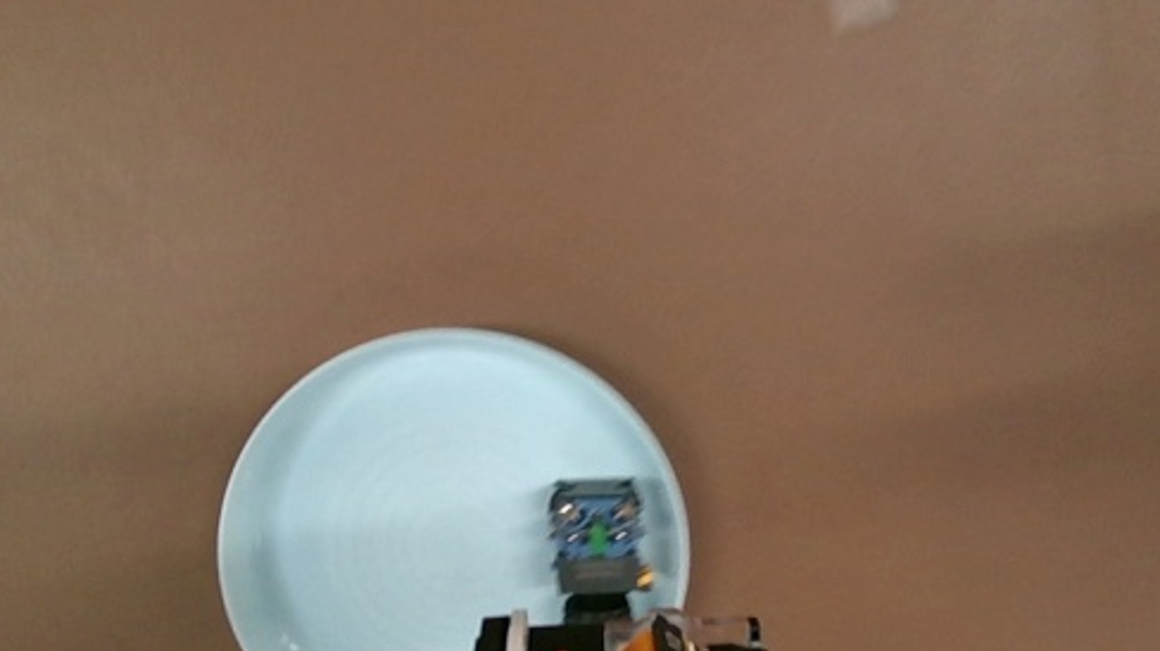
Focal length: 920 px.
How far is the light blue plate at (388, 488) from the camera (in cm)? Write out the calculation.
Actual size ≈ 18.0 cm
Edge pixels: (219, 569), (653, 434)
Apparent size = √((653 - 219)² + (569 - 434)²) = 455 px
Depth = focal length × actual size / apparent size = 920 × 18.0 / 455 = 36.4 cm
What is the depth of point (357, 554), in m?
0.38
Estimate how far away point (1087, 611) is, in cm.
40.0
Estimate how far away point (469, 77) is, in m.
0.36
